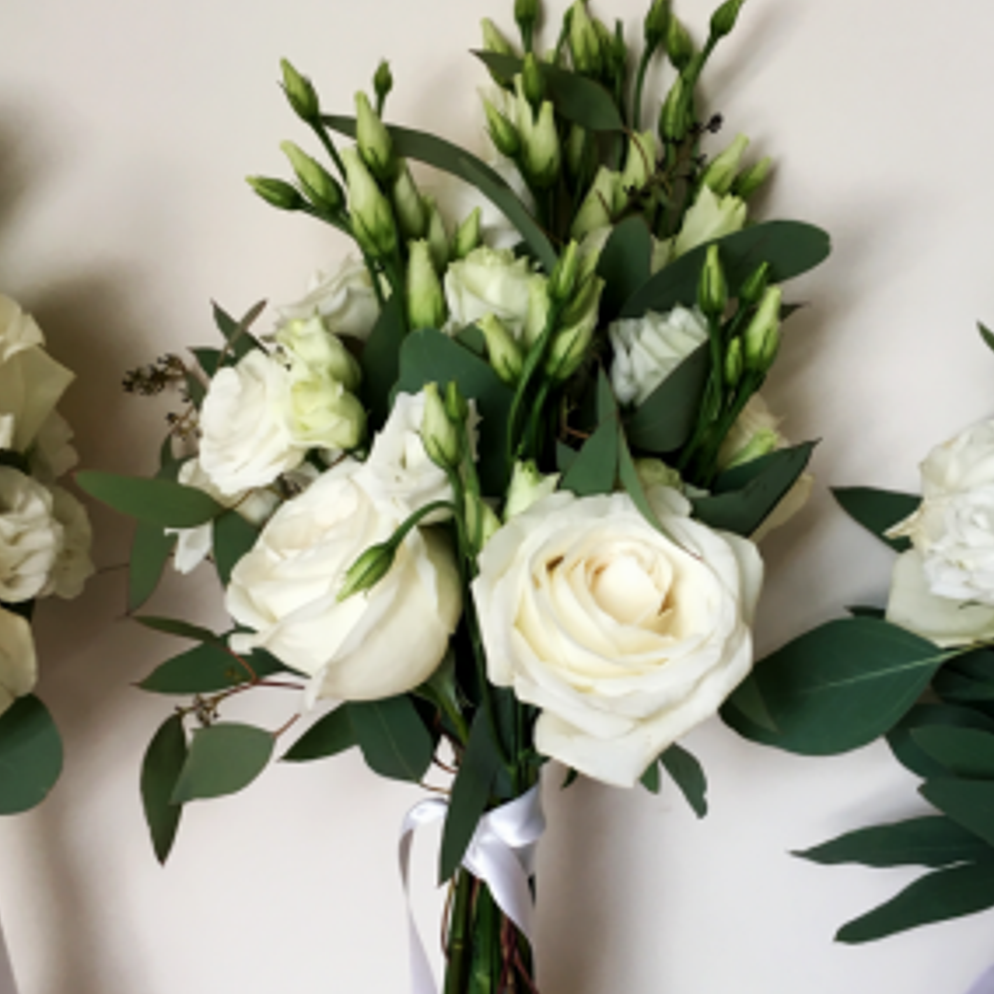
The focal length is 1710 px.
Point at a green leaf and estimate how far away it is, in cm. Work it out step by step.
Location: (834, 687)
Edges: (729, 726), (946, 652)
Apparent size = sqrt((946 - 729)^2 + (726 - 652)^2) = 229 px
Actual size ≈ 8.7 cm
Depth = focal length * actual size / apparent size = 1710 * 8.7 / 229 = 65.0 cm
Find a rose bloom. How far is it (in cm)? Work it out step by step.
Location: (617, 624)
Edges: (526, 512), (694, 726)
Apparent size = sqrt((694 - 526)^2 + (726 - 512)^2) = 272 px
Actual size ≈ 8.4 cm
Depth = focal length * actual size / apparent size = 1710 * 8.4 / 272 = 52.8 cm
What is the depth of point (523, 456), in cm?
57.2
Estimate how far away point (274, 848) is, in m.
0.787
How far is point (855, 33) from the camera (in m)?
0.647
